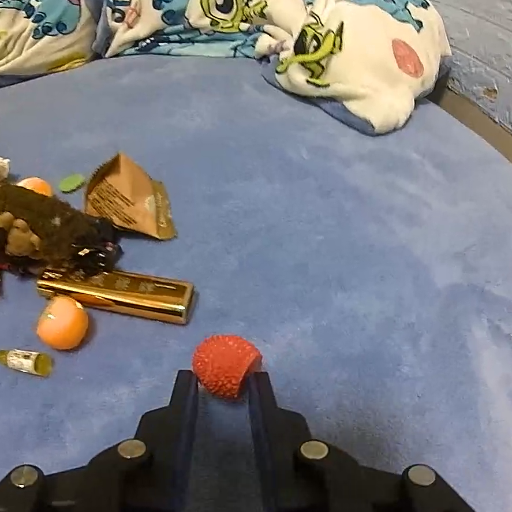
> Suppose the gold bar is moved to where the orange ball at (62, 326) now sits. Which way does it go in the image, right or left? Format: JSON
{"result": "left"}
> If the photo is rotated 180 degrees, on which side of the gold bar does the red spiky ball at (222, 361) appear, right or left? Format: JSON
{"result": "left"}
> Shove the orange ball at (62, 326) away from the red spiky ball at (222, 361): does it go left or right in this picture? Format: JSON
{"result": "left"}
